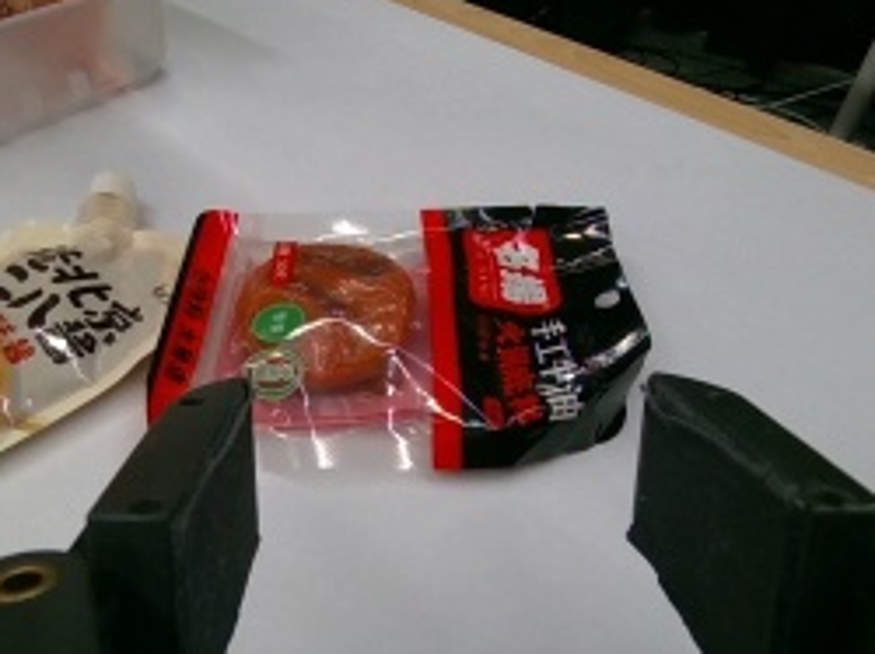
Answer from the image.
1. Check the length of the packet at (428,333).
0.150 m.
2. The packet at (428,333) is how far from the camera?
0.240 m.
